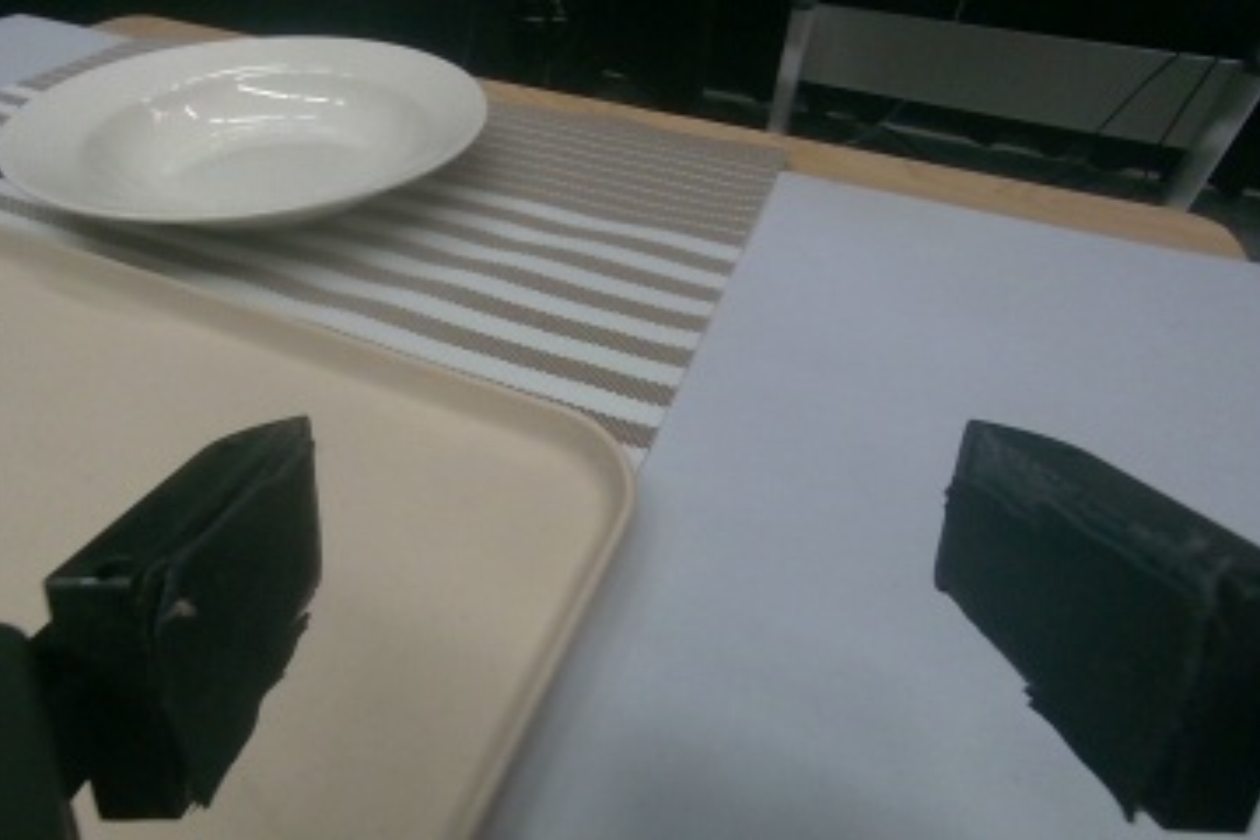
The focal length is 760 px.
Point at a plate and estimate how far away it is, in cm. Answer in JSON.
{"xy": [257, 131], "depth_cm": 39.7}
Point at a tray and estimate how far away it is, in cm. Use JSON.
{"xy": [40, 372], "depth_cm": 25.9}
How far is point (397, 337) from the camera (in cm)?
28.2
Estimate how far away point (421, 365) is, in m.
0.249
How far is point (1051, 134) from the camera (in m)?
1.817
